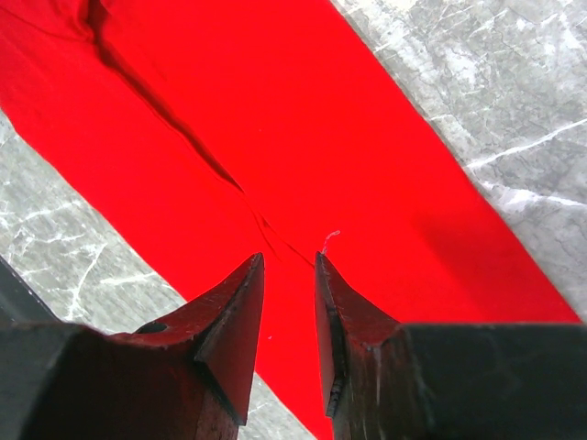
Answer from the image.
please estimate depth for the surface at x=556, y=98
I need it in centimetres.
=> Roughly 17.2 cm.
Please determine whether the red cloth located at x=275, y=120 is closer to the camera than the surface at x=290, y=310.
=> Yes.
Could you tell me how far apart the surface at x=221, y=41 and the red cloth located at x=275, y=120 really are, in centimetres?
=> Straight line: 5.6 cm.
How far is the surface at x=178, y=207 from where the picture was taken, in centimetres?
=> Estimated at 26.8 cm.
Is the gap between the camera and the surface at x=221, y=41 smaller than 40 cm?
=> Yes.
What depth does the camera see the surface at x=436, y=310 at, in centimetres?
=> I'd estimate 23.2 cm.
